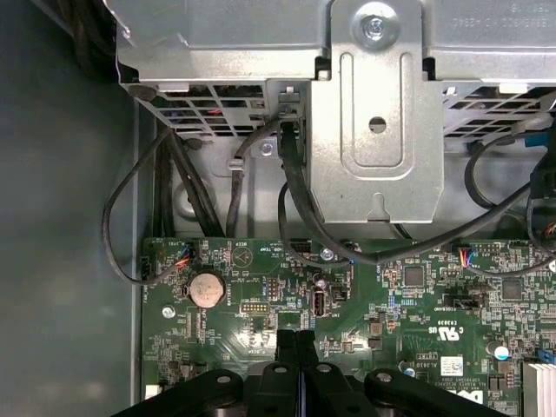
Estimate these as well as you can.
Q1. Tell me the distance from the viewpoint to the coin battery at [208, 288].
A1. Its depth is about 0.199 m.

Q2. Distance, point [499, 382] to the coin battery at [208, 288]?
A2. 0.179 m

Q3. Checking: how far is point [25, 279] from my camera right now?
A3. Around 0.114 m.

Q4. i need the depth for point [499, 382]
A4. About 0.199 m.

